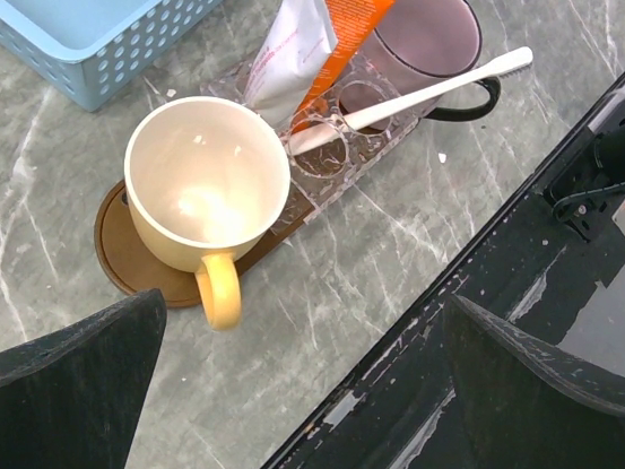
Prompt: Is the point at (x=543, y=35) located more distant from the camera compared to the point at (x=259, y=433)?
Response: Yes.

Prompt: Is the point at (x=166, y=352) more than 700mm from where the picture was taken?
Response: No.

Prompt: Compare the point at (x=236, y=291) with the point at (x=61, y=33): which one is closer to the camera?
Response: The point at (x=236, y=291).

Prompt: Is the point at (x=133, y=116) set back farther from the camera than the point at (x=621, y=86)?
Response: No.

